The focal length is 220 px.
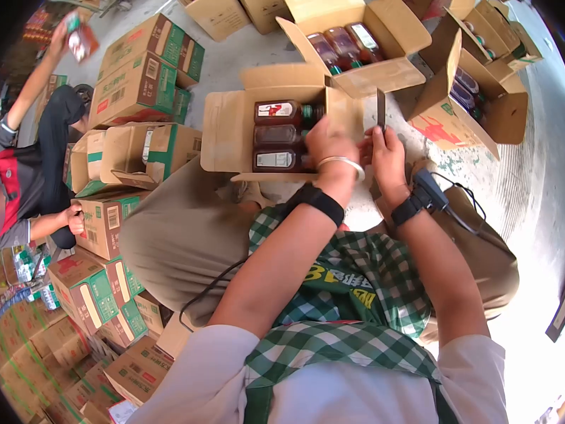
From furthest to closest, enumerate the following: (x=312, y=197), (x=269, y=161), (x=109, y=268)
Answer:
(x=109, y=268)
(x=269, y=161)
(x=312, y=197)

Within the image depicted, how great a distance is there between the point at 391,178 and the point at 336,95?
0.667 ft

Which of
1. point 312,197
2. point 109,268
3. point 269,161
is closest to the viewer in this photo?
point 312,197

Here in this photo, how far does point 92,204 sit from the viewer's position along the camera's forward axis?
500 millimetres

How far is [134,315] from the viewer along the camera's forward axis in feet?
2.445

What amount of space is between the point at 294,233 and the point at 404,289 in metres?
0.222

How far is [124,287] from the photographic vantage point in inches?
23.81

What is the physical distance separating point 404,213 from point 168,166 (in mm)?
499

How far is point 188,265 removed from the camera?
330mm

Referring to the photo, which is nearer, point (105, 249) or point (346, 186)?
point (346, 186)

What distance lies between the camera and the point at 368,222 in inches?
27.30

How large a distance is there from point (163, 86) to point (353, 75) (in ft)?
1.838

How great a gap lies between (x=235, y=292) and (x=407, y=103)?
77.6 cm

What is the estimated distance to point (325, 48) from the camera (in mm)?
413

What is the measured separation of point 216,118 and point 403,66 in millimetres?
400

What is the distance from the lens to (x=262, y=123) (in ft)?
1.565

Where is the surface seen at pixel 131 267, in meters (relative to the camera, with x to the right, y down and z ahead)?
(-0.282, 0.097, 0.324)

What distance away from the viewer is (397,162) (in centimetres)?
30.0

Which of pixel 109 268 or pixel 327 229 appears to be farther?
pixel 109 268

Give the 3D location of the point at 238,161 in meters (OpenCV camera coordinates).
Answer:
(-0.088, -0.102, 0.422)

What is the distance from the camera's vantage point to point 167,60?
1.693 ft

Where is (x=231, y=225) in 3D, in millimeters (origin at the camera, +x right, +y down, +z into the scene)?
(-110, 29, 462)
